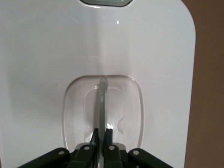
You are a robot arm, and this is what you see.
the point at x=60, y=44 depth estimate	19.4cm
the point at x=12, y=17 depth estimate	18.0cm
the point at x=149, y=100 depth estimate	22.7cm
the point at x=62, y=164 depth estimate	10.6cm
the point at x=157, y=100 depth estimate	22.9cm
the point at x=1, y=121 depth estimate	20.0cm
